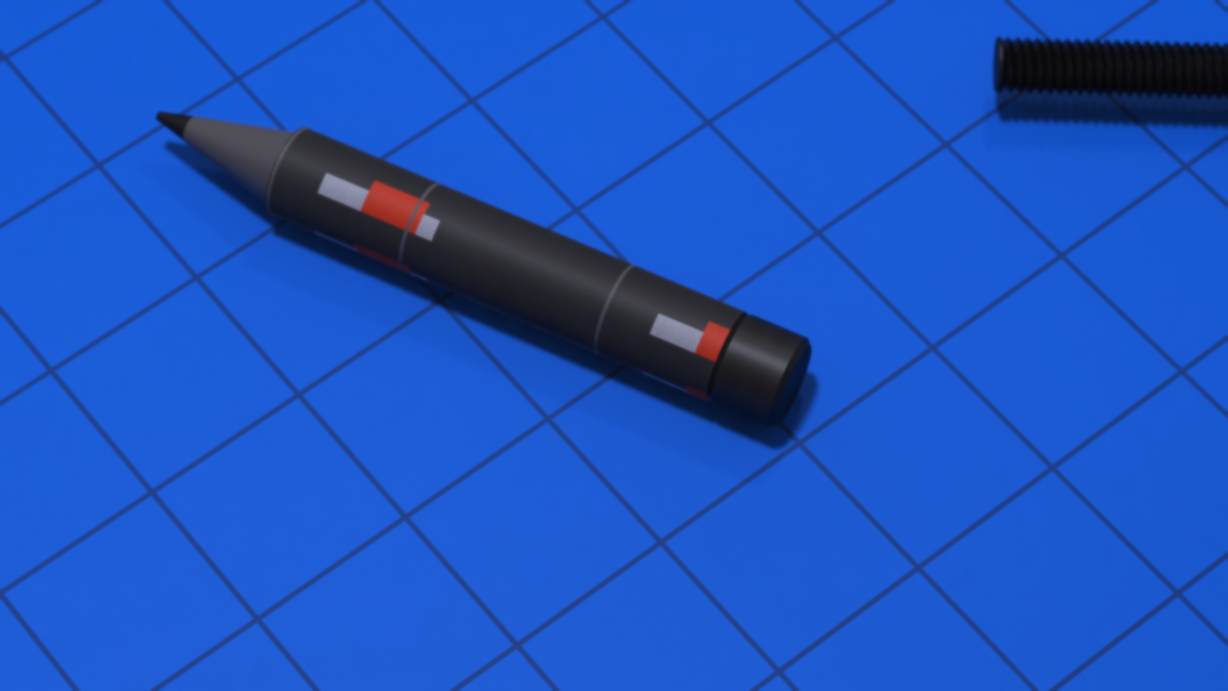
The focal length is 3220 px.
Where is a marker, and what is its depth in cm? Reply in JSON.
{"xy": [511, 265], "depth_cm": 52.0}
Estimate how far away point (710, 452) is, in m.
0.519
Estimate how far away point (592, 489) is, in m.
0.515
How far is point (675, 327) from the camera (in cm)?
51.3
